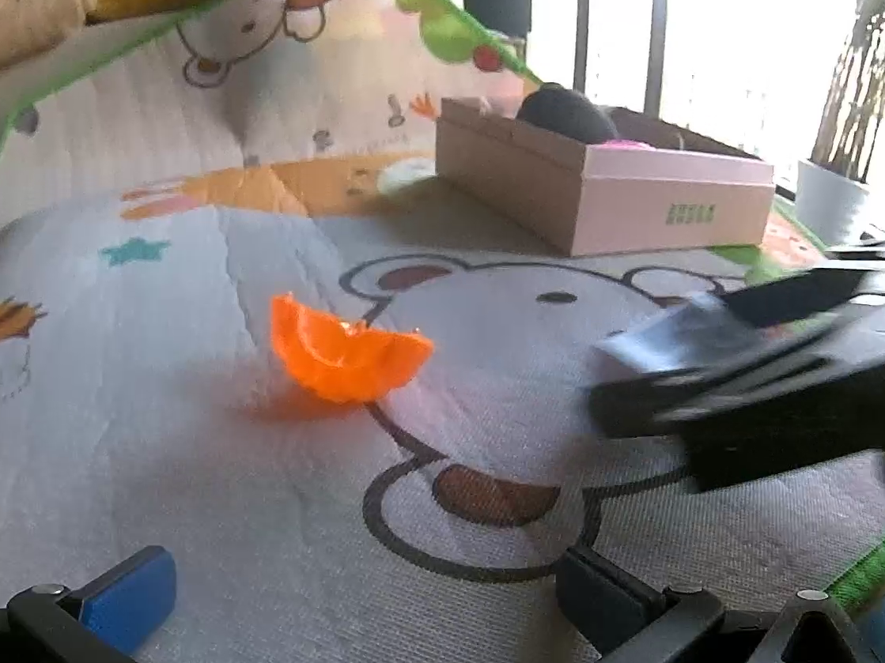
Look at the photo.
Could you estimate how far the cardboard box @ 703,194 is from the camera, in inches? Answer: 13.0in
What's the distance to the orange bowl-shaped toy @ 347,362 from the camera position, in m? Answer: 0.208m
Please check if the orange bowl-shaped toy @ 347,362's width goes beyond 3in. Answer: no
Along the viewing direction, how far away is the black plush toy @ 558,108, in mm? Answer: 374mm
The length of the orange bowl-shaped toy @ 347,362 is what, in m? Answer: 0.052m
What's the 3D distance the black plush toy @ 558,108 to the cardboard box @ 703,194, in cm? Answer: 12.1cm
